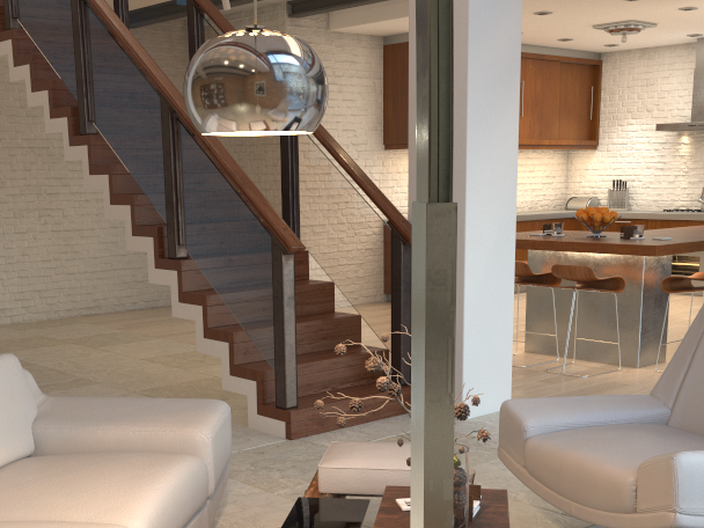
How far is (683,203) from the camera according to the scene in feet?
40.5

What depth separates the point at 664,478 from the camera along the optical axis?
3.17 m

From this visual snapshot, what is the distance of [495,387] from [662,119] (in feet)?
24.6

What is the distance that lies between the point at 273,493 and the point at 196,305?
1.79 metres

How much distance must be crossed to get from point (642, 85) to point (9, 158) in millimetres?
7400

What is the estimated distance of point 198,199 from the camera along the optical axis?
5.95 metres

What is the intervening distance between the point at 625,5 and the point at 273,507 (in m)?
6.68

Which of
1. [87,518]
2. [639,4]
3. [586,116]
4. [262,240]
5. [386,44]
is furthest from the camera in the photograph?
[586,116]

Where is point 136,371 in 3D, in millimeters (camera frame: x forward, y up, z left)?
(7447, -795, 1610)

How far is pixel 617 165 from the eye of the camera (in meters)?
13.0

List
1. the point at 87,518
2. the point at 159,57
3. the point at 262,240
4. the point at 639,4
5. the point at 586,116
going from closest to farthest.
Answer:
the point at 87,518, the point at 262,240, the point at 159,57, the point at 639,4, the point at 586,116

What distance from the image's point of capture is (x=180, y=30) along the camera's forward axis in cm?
752

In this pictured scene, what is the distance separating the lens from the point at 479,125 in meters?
5.75

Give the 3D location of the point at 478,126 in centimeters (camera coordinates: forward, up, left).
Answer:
(574, 74, -69)

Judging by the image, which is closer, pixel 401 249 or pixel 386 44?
pixel 401 249

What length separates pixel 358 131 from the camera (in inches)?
432

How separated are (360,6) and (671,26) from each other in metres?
3.19

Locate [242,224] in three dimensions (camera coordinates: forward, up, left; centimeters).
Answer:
(565, 21, 61)

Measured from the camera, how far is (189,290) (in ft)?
20.0

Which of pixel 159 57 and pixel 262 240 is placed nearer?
pixel 262 240

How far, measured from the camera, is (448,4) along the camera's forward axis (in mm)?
487

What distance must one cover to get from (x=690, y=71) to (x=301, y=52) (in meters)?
10.9

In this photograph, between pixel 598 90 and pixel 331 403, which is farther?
pixel 598 90
